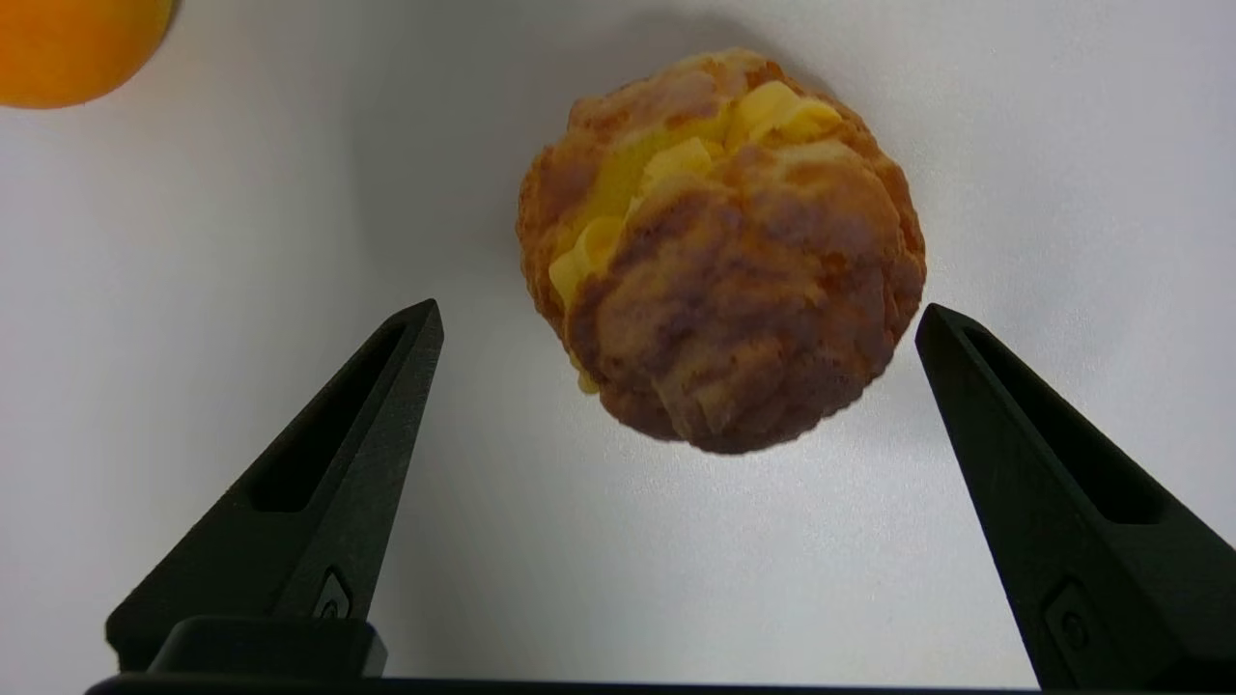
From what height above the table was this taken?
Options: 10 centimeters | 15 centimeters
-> 15 centimeters
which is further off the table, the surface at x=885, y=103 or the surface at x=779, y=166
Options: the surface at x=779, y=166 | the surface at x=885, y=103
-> the surface at x=779, y=166
